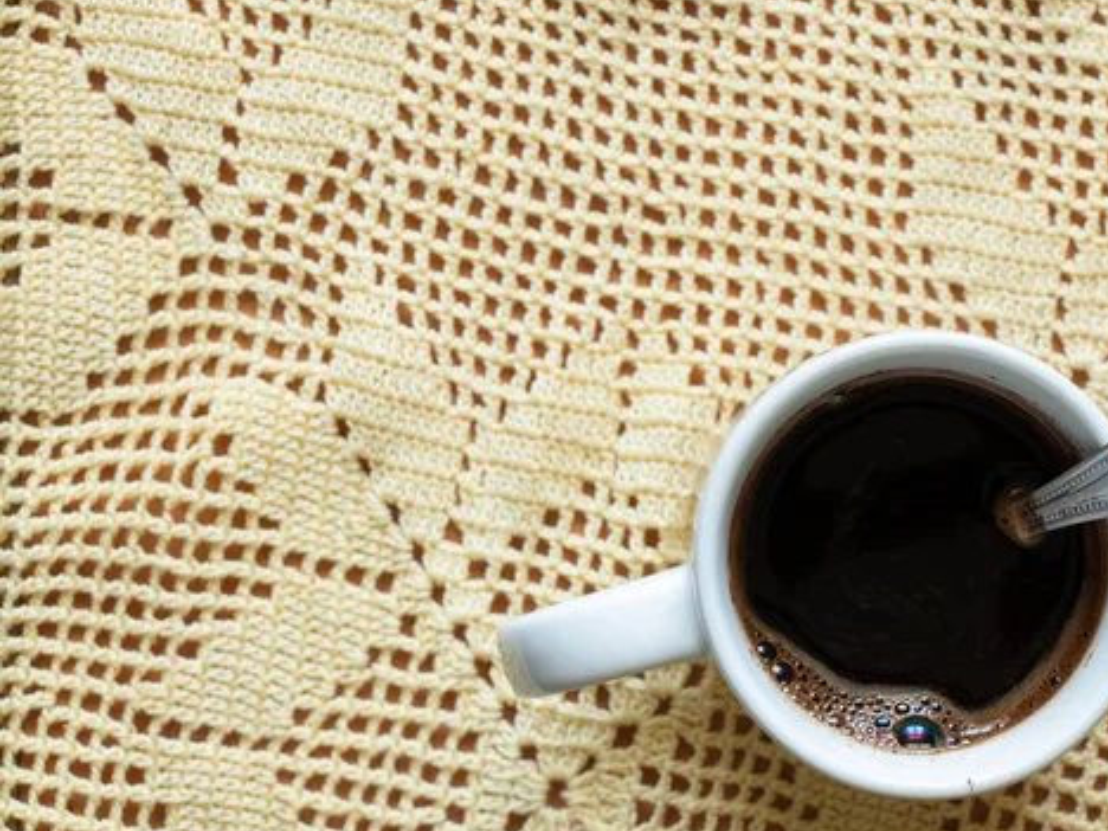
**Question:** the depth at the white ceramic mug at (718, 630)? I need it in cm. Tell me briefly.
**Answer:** About 47.2 cm from the camera.

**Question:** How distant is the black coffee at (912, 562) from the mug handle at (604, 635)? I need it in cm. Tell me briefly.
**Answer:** Looks like 6.9 cm.

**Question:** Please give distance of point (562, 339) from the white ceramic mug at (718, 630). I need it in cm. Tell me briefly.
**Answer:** Somewhere around 8.8 cm.

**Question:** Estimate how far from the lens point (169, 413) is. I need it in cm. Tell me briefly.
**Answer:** 53.3 cm.

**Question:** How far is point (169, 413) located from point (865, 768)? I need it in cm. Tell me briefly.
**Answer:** Straight line: 16.2 cm.

